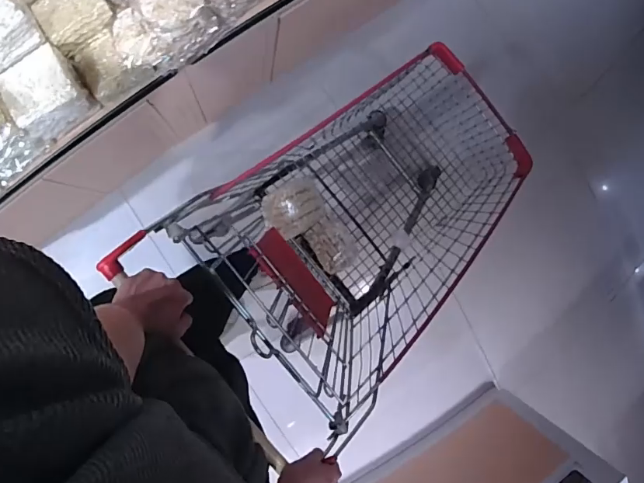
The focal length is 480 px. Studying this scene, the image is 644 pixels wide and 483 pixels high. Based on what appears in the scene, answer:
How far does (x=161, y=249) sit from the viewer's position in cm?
149.9

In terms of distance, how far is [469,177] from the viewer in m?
1.222

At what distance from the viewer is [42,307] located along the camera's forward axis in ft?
0.860

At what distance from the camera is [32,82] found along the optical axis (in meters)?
0.637

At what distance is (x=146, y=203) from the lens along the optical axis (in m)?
1.533

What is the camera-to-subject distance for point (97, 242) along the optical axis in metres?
1.403

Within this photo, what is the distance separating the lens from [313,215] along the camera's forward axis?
1108 millimetres

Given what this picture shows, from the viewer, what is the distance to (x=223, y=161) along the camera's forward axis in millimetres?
1724

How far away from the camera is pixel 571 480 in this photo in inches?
42.73
